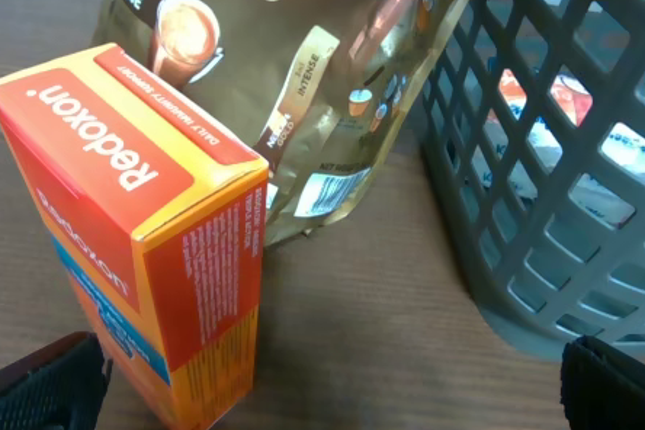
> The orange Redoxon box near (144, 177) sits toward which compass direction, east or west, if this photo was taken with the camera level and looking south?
east
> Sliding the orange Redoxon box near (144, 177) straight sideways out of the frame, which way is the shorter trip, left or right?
left
